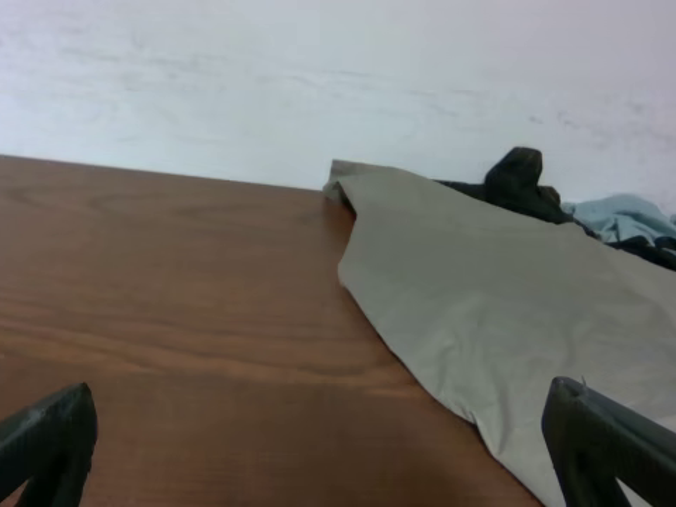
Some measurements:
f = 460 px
For the next grasp on the khaki garment at (509, 304), shift left or shift right?
1) right
2) left
Answer: 1)
how far forward must the claw go to be level with the khaki garment at (509, 304)
1) 155 millimetres
2) 248 millimetres
Answer: 2)
